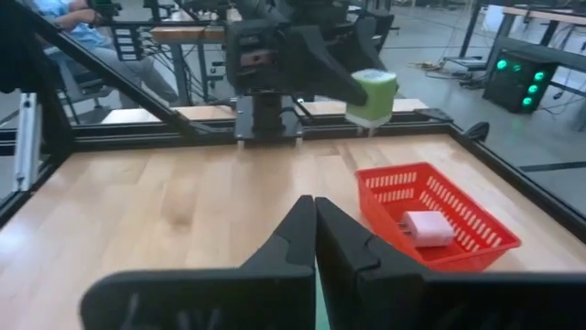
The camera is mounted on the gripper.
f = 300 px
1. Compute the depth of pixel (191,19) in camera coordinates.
175.2 cm
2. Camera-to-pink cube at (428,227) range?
34.3 cm
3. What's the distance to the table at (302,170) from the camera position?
49.6 cm
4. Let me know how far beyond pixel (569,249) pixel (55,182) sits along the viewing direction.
9.0 cm
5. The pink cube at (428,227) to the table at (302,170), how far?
21.7 cm
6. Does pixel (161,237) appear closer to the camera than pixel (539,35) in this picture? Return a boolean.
true
